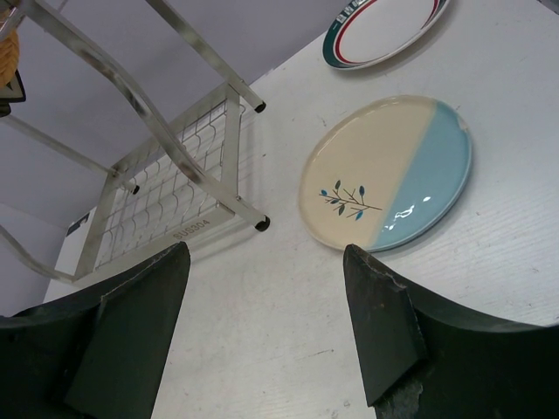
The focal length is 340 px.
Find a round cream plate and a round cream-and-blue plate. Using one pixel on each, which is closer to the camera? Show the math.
Round cream plate: pixel (371, 30), depth ~ 52.4 cm
Round cream-and-blue plate: pixel (389, 170), depth ~ 38.2 cm
Compare the depths: 38.2 < 52.4
Answer: round cream-and-blue plate
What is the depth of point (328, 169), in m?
0.441
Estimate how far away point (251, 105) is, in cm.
62.6
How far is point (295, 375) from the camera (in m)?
0.346
